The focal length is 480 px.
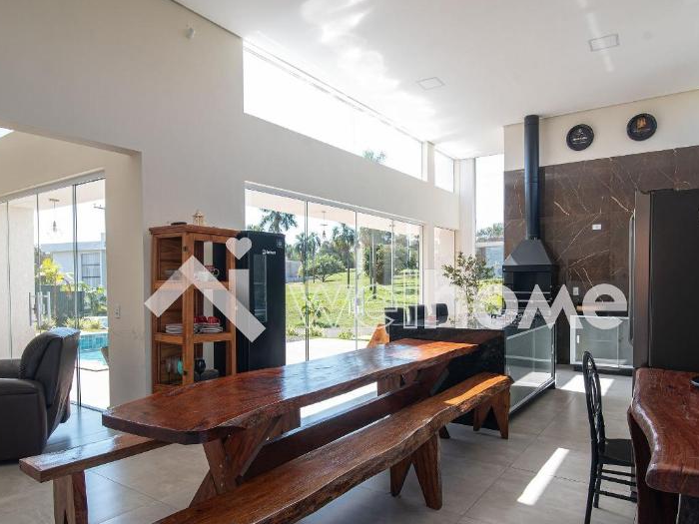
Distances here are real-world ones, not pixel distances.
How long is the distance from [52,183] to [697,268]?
5.65m

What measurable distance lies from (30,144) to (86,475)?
3.89 meters

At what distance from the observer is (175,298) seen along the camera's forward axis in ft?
14.4

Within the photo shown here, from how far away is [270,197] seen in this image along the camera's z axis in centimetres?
569

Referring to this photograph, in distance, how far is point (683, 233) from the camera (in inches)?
89.2

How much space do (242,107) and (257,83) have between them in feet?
1.89

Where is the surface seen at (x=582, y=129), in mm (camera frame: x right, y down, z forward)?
(3456, -1951, 7001)

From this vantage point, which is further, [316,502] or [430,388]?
[430,388]

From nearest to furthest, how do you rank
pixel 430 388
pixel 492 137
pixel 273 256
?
pixel 430 388 → pixel 273 256 → pixel 492 137

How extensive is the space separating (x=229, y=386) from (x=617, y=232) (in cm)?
607

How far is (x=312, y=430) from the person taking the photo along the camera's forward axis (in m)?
2.57

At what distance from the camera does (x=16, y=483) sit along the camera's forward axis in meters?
3.08

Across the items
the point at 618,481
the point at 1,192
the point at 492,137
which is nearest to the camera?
the point at 618,481

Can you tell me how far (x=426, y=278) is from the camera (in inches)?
353

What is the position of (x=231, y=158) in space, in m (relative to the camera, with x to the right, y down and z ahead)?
(-1.17, -1.03, 5.03)

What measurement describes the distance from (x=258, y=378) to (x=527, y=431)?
94.2 inches

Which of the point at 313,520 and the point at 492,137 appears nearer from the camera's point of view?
the point at 313,520

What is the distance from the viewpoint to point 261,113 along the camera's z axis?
5.59 m

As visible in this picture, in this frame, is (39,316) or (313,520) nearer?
(313,520)

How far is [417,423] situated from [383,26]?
13.2ft

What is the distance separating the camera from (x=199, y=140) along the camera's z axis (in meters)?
4.73

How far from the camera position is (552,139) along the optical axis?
7.30 m

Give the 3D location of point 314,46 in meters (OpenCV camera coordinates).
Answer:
(-0.36, -2.30, 5.36)
